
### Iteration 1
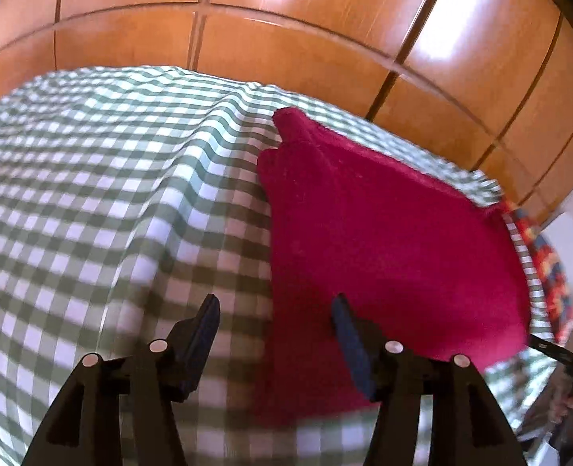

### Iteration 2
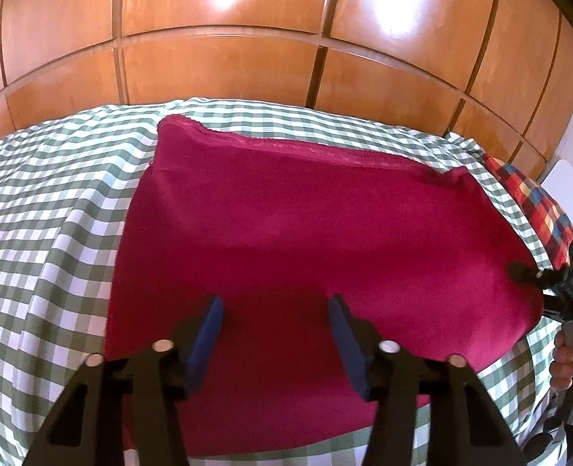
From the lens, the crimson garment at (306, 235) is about 0.16 metres away.
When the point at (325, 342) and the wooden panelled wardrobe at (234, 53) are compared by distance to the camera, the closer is the point at (325, 342).
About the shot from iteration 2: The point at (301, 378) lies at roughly 0.10 metres from the camera.
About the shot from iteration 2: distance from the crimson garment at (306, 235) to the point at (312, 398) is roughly 0.10 metres
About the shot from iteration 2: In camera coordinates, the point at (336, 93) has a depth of 0.42 metres.
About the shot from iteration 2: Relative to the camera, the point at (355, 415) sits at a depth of 0.10 metres.
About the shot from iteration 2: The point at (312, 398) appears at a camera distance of 0.10 metres.
